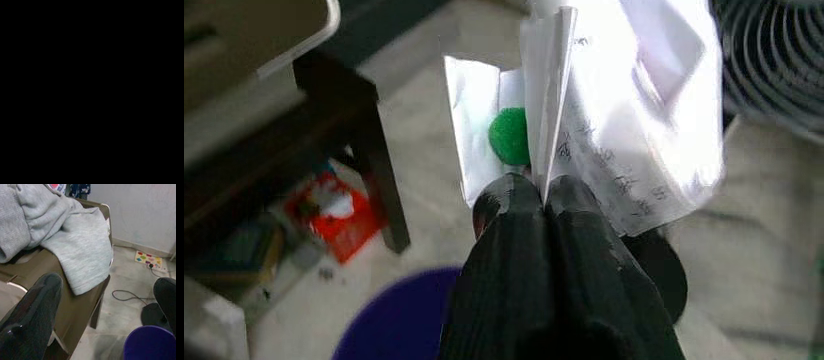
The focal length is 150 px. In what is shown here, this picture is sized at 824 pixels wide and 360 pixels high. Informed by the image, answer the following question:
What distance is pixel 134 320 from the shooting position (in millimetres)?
977

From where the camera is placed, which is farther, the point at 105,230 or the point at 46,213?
the point at 105,230

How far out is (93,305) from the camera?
0.391 m

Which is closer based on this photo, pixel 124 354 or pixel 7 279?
pixel 7 279

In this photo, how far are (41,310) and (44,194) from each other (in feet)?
0.648

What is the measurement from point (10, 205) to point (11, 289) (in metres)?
0.098

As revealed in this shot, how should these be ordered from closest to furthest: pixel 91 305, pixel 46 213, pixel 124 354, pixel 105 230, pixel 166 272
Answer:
1. pixel 46 213
2. pixel 105 230
3. pixel 91 305
4. pixel 124 354
5. pixel 166 272

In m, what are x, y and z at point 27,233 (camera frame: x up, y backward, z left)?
(0.052, -0.208, 0.081)

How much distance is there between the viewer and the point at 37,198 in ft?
0.669

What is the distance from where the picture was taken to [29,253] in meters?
0.244

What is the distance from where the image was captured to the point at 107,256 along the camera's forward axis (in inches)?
12.06

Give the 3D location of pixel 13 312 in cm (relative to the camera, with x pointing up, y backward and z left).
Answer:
(-1.6, -6.3, 3.0)

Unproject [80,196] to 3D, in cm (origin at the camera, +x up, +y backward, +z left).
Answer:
(65.4, -130.0, 6.0)

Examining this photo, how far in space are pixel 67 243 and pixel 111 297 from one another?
901mm

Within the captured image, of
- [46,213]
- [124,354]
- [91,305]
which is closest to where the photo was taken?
[46,213]

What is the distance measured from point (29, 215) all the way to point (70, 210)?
134mm

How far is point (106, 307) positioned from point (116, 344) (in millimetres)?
249

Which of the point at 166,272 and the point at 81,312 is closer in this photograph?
the point at 81,312

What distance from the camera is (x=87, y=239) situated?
272 millimetres

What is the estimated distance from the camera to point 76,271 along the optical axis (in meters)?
0.249

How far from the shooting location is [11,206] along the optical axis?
0.180 metres

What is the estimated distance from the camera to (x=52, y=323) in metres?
0.086

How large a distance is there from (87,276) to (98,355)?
724 mm
